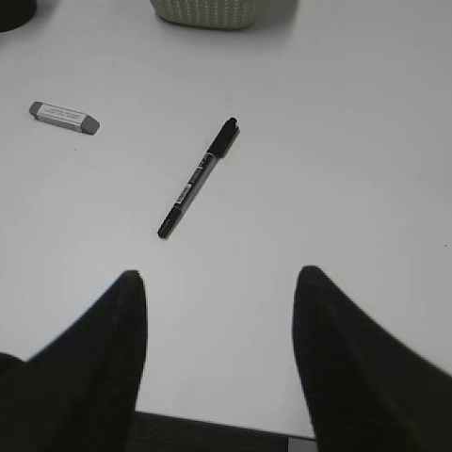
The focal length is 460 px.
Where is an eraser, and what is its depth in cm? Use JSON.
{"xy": [48, 113], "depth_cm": 43.8}
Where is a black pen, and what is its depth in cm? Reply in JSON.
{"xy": [223, 140], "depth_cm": 42.7}
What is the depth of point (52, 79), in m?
0.47
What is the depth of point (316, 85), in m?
0.48
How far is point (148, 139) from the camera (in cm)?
43.8
